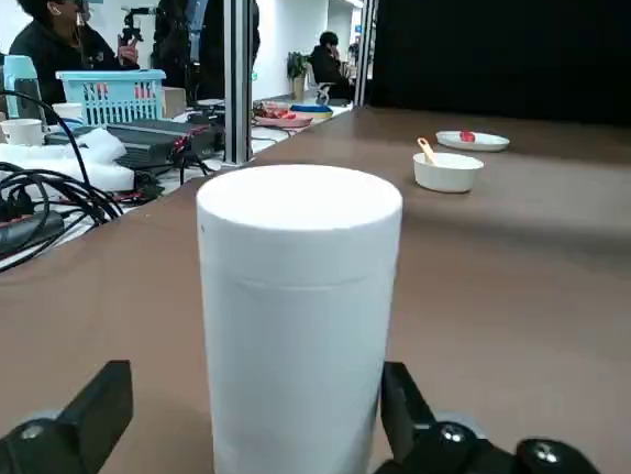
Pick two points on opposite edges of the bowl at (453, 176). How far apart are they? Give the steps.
Actual span ≈ 10.2 cm
Opposite edges: (414, 173), (477, 173)
Span in pixels = 477 - 414 = 63 px
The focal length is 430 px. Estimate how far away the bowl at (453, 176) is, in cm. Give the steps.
Depth = focal length * actual span / span in pixels = 430 * 10.2 / 63 = 69.6 cm
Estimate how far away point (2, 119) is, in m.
0.810
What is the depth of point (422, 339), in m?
0.350
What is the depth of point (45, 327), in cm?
35.2
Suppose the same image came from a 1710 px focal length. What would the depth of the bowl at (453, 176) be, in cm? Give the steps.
Depth = focal length * actual span / span in pixels = 1710 * 10.2 / 63 = 276.9 cm
